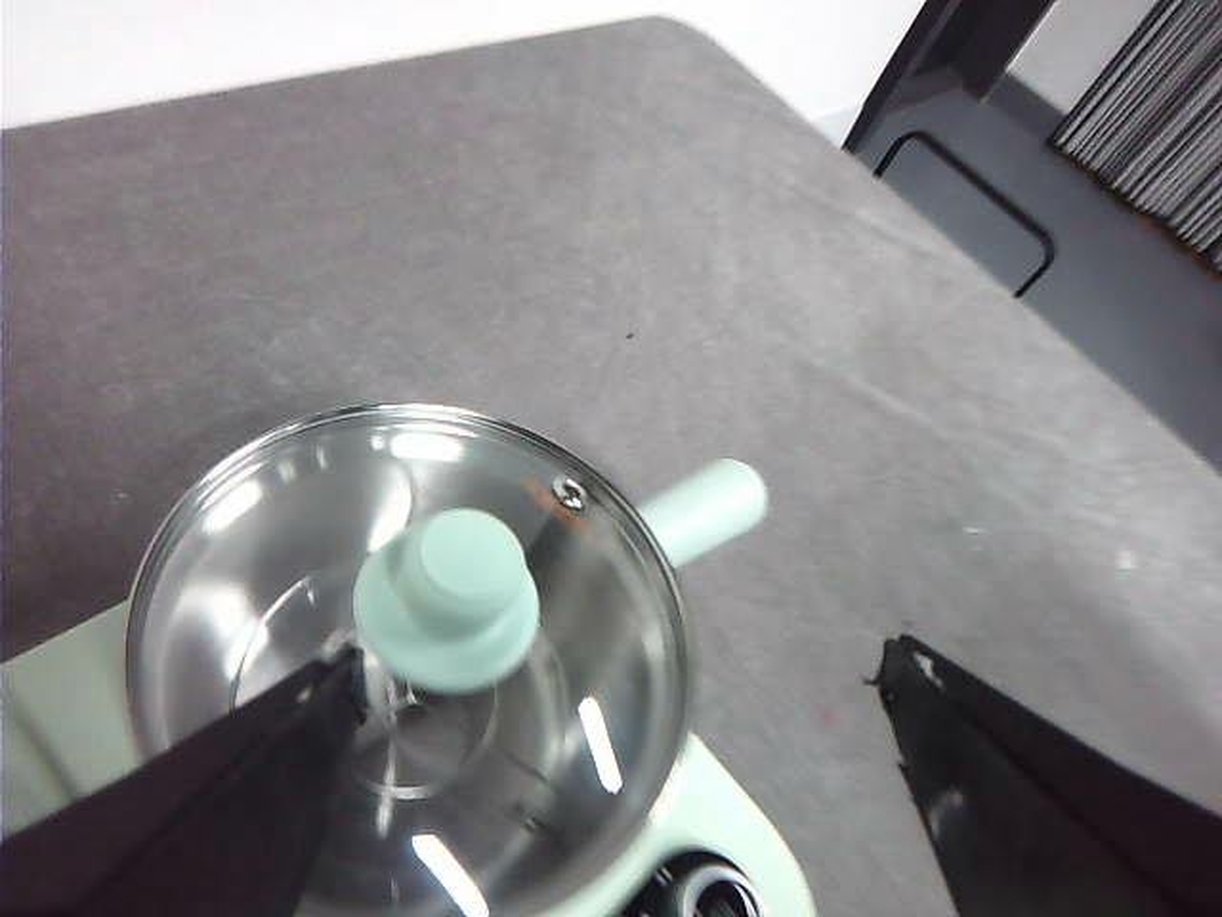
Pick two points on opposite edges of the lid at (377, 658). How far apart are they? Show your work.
Actual span ≈ 15.1 cm
Edge pixels: (130, 653), (686, 666)
Span in the image = √((686 − 130)² + (666 − 653)²) = 556 px
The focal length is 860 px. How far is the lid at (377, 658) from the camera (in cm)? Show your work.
Depth = focal length × actual span ÷ span in the image = 860 × 15.1 ÷ 556 = 23.4 cm
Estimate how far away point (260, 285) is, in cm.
48.0
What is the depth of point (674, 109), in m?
0.746
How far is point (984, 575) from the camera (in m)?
0.550
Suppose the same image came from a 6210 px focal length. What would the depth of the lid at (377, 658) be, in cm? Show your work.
Depth = focal length × actual span ÷ span in the image = 6210 × 15.1 ÷ 556 = 168.7 cm
